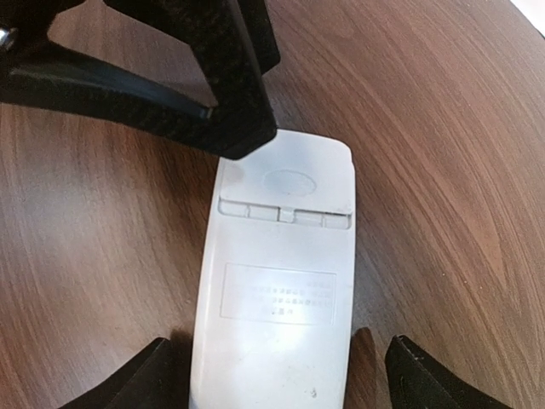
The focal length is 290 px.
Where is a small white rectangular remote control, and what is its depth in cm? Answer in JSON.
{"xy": [271, 345], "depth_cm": 8.5}
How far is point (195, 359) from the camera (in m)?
0.082
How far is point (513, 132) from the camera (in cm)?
16.4
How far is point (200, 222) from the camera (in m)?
0.113
